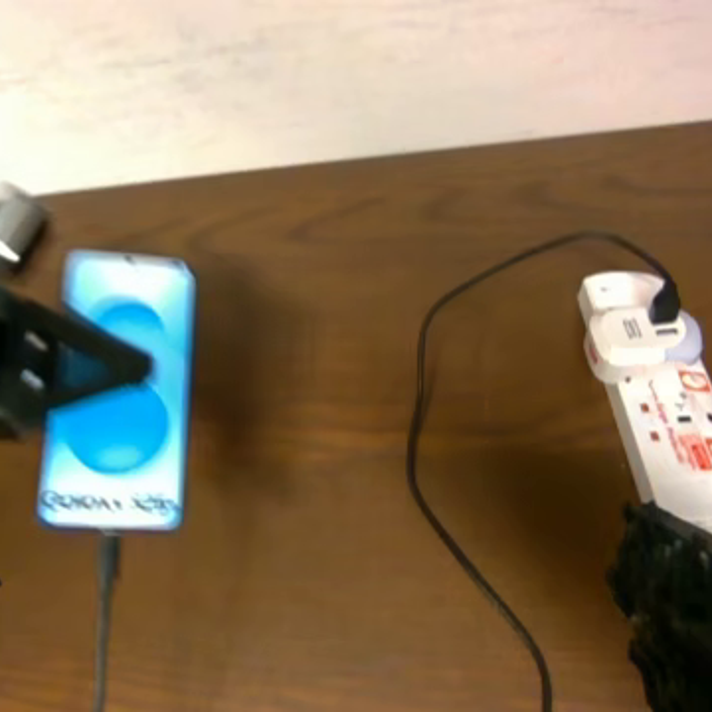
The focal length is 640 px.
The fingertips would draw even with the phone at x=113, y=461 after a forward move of 8.4 in.
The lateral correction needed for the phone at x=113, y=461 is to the left.
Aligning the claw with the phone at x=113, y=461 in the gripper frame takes 3.4 in left and 4.8 in down.
